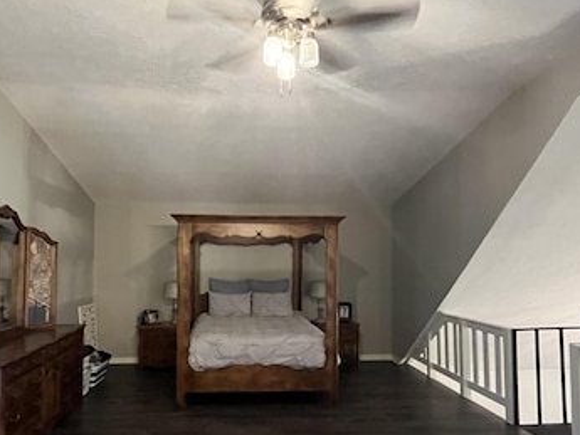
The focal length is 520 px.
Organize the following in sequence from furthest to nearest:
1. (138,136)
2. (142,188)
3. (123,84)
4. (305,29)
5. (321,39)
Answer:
(142,188)
(138,136)
(123,84)
(321,39)
(305,29)

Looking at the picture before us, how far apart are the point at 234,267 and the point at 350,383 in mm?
2290

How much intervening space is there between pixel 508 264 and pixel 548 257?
0.39m

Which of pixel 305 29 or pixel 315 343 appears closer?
pixel 305 29

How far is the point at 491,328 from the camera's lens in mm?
4930

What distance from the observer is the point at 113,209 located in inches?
275

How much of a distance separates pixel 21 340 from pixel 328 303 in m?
2.80

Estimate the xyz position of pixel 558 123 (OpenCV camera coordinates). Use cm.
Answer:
(179, -62, 367)

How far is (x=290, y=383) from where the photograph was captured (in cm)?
496

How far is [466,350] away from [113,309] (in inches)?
175

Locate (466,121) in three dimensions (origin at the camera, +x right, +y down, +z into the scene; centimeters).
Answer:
(153, -83, 474)

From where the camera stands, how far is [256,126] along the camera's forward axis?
4822 mm

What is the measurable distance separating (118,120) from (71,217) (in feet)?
5.88

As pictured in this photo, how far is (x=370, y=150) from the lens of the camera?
541 centimetres

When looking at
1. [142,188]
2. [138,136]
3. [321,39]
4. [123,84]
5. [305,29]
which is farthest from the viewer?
[142,188]

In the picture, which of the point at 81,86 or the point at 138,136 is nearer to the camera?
the point at 81,86

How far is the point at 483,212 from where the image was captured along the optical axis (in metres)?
4.74

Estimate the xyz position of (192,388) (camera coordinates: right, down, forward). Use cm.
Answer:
(-94, 165, 484)

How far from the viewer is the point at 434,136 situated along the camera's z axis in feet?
16.7

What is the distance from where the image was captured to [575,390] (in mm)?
3750

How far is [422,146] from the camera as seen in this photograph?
532 cm

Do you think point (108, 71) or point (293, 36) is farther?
point (108, 71)

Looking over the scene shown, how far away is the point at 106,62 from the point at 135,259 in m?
3.94
